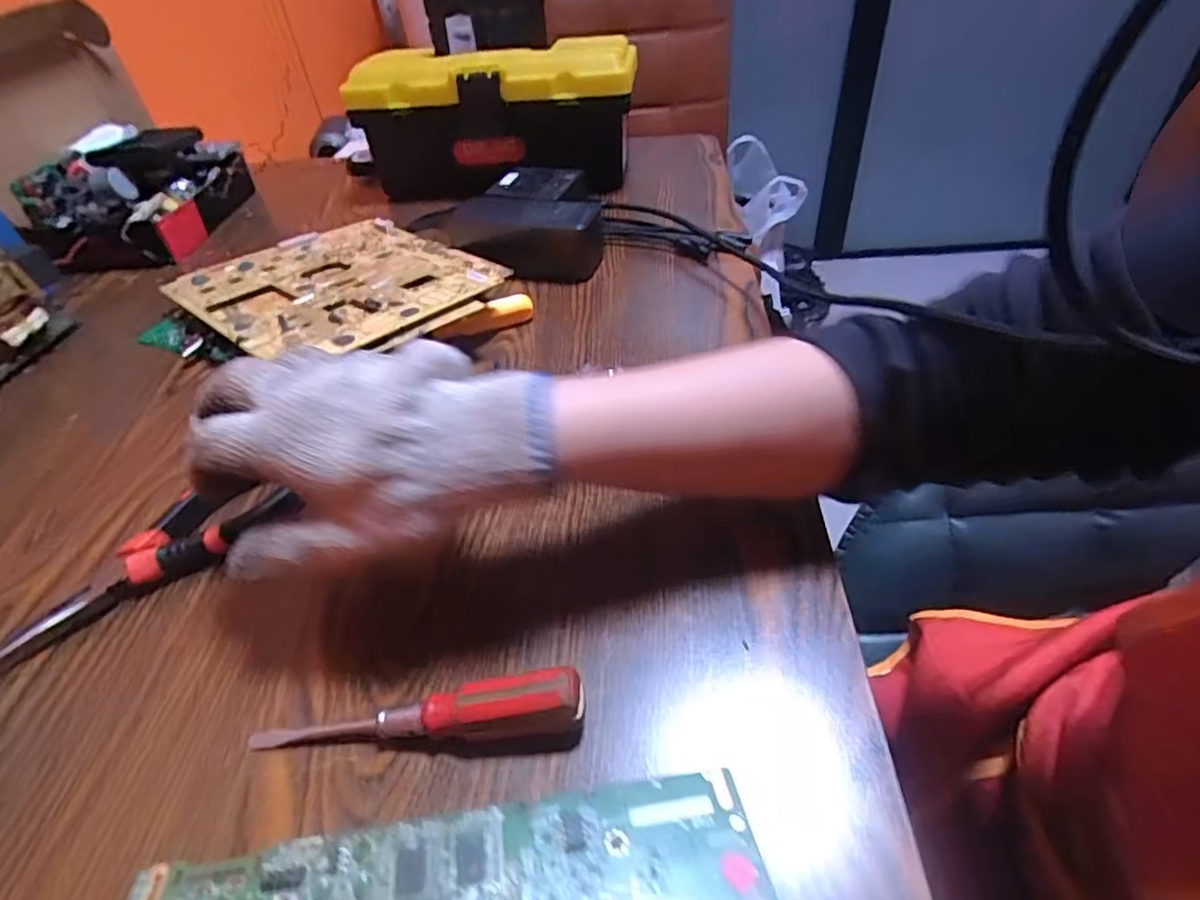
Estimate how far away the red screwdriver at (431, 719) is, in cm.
25.2
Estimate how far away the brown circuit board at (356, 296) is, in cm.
50.3
